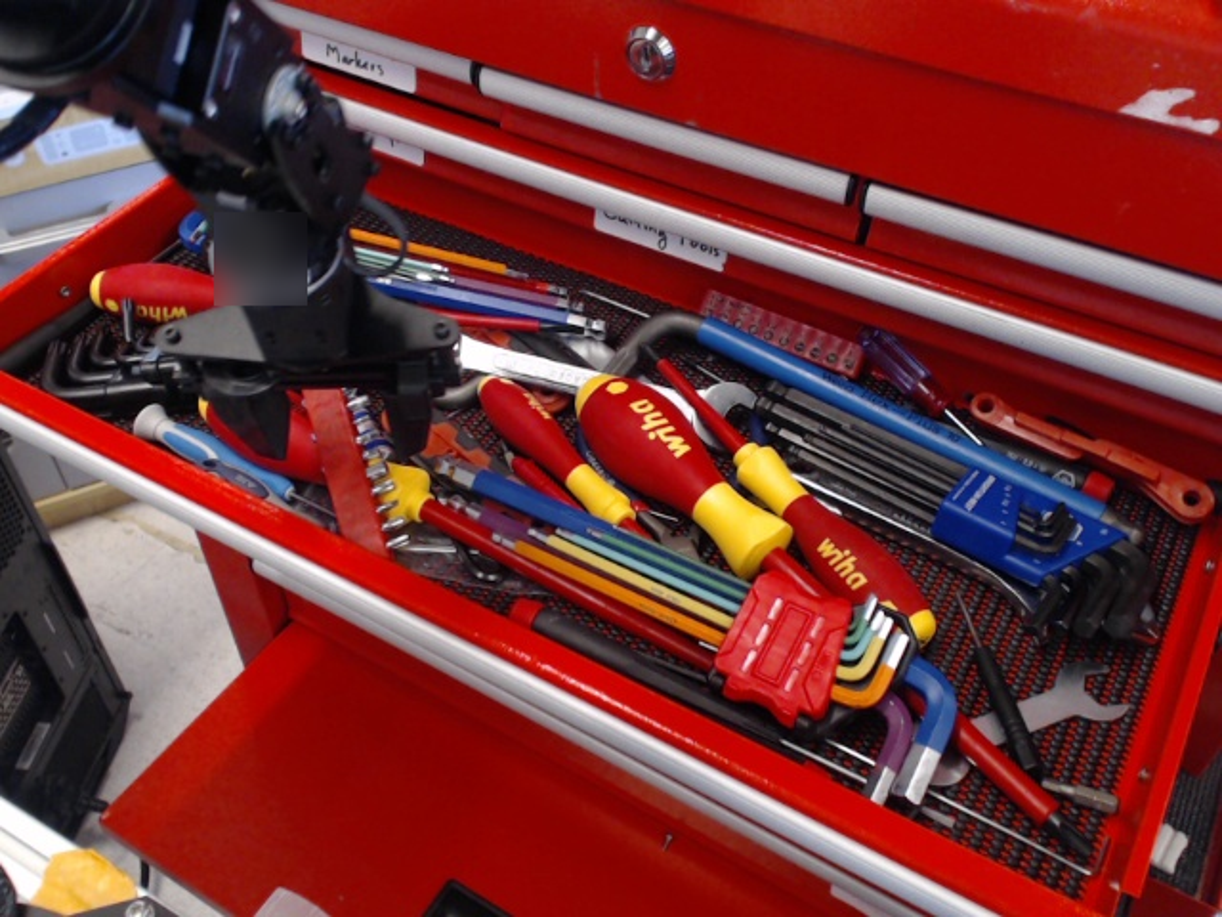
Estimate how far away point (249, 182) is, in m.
0.320
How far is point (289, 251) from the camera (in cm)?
33.4
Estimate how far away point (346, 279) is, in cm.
38.7
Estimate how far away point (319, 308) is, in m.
0.361
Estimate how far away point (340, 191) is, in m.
0.336
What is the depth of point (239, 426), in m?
0.416
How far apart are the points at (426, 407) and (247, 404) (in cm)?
6.2
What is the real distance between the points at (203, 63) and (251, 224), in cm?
7.1
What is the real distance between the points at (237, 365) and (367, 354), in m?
0.053
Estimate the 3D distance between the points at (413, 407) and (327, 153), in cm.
10.8
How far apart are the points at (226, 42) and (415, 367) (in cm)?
15.1
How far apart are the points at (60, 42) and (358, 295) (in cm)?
18.5
